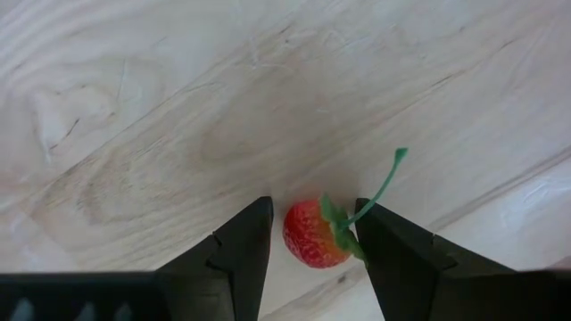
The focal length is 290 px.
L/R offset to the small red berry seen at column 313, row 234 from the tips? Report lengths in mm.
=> left: 1mm
